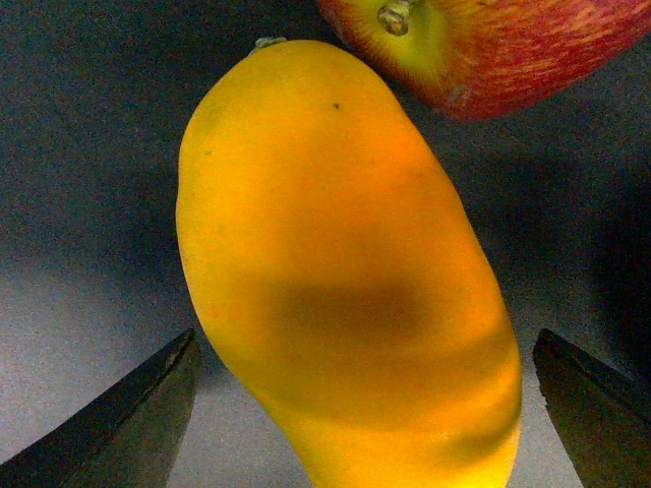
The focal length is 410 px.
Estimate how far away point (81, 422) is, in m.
0.067
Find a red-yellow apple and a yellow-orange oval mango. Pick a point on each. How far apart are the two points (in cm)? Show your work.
Red-yellow apple: pixel (498, 52), depth ~ 6.8 cm
Yellow-orange oval mango: pixel (346, 255), depth ~ 7.2 cm
Gap across the image ~ 4.3 cm
Depth gap = 7.2 - 6.8 = 0.4 cm
Straight-line distance = sqrt(gap across the image**2 + depth gap**2) = sqrt(4.3**2 + 0.4**2) = 4.3 cm
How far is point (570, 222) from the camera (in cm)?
13.0
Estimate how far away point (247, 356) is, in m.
0.075
